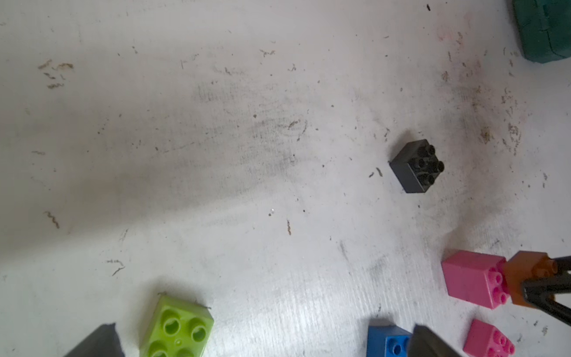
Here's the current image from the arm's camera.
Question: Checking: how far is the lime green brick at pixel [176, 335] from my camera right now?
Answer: roughly 15.8 centimeters

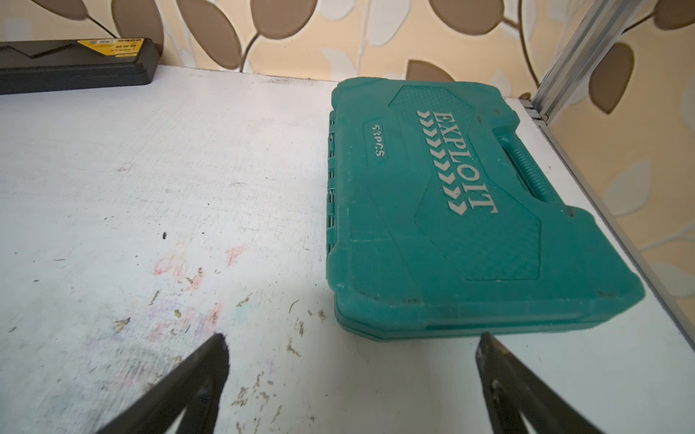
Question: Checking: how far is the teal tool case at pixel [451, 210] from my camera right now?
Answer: roughly 17.1 centimeters

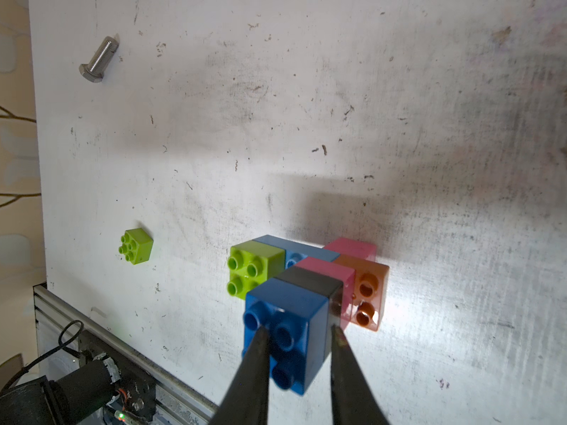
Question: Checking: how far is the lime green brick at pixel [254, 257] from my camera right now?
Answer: roughly 17.3 centimeters

